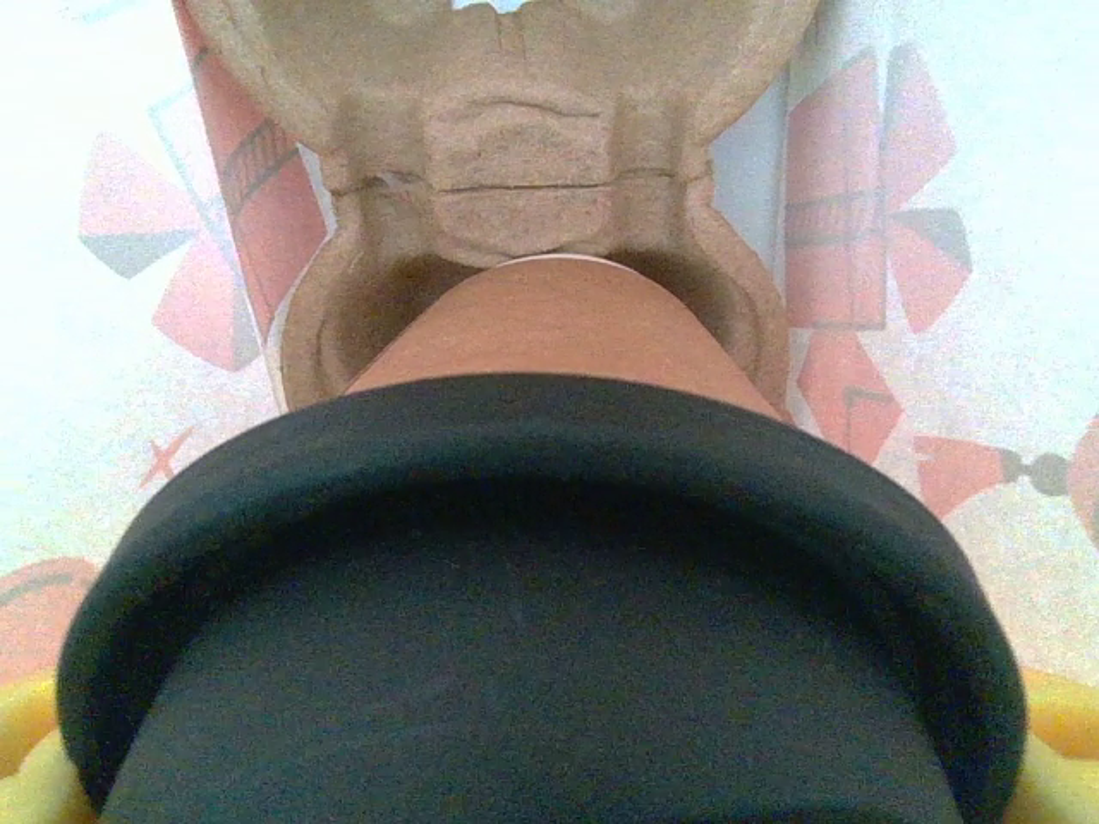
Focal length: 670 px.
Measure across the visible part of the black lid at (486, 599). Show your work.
True size ≈ 8.3 cm
Opposite edges: (86, 599), (984, 599)
Size in the image = 984 - 86 = 898 px
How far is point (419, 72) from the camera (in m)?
0.142
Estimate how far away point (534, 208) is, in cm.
15.3
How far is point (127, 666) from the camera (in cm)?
6.5
